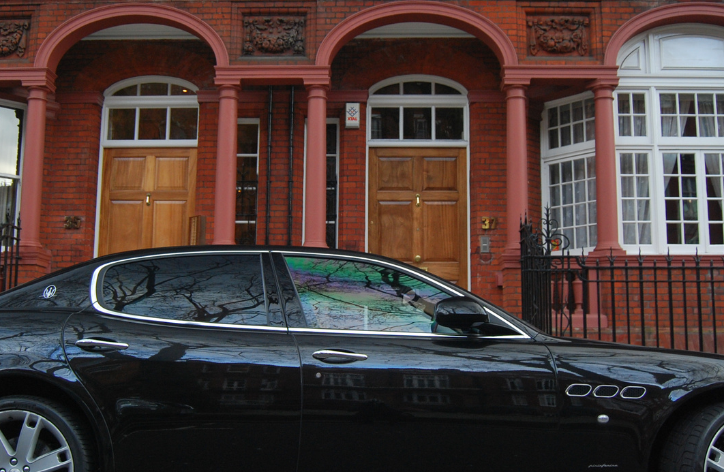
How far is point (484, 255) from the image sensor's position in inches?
424

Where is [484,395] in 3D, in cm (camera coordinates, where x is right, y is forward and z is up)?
(58, 398, -76)

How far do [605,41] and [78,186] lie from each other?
7.04 meters

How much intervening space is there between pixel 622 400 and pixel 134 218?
336 inches

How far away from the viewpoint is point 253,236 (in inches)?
438

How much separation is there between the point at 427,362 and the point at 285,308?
2.51 feet

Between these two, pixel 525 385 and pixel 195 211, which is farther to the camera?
pixel 195 211

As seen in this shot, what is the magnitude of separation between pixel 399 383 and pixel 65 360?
64.1 inches

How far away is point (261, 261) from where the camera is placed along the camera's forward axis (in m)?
4.37

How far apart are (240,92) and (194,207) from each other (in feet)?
5.49

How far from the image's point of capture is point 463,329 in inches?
162

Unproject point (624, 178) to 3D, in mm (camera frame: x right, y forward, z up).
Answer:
(3341, 10612, 739)

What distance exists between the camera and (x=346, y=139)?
36.6ft

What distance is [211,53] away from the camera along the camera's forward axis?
11249 mm

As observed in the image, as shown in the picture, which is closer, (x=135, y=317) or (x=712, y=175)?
(x=135, y=317)

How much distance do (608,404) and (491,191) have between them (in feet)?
23.2

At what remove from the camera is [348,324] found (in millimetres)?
4176

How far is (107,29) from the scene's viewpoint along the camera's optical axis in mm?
11037

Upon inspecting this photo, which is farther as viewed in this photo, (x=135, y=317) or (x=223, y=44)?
(x=223, y=44)

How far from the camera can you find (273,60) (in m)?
10.2

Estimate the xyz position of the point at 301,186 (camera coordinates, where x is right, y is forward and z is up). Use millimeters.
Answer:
(-815, 11164, 663)
